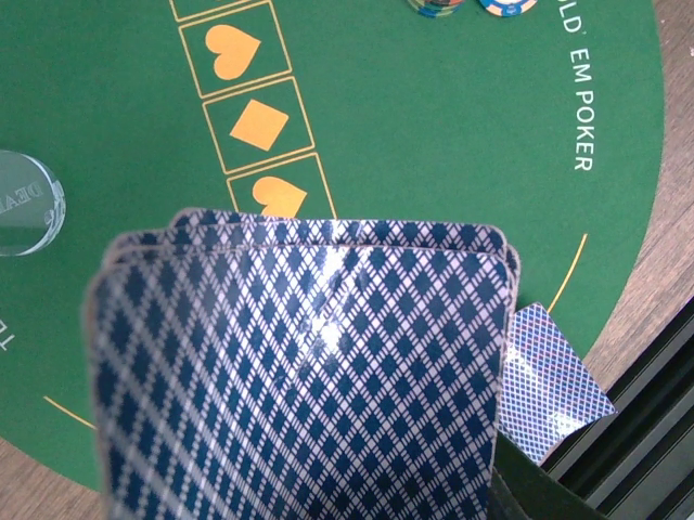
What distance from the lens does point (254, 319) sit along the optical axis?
0.188 ft

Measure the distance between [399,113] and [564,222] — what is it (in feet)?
0.39

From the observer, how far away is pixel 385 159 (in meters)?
0.25

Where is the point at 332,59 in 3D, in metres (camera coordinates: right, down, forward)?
(-0.011, -0.119, 0.245)

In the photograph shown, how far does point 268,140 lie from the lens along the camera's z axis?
24.8 centimetres

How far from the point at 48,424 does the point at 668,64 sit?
17.10 inches

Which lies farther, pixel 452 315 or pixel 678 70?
pixel 678 70

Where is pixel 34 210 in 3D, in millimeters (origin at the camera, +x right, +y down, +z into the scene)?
(-181, -30, 240)

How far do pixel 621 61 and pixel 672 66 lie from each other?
0.108 feet

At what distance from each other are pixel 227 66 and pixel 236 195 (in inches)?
2.93

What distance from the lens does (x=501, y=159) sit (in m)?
0.25

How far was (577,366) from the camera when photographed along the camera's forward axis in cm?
24.9

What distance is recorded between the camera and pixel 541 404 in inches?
10.12

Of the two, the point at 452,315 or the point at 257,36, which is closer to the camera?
the point at 452,315

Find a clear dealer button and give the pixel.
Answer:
(21, 200)

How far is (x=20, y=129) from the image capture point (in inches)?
9.59

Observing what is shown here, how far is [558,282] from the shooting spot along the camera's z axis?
0.848 feet
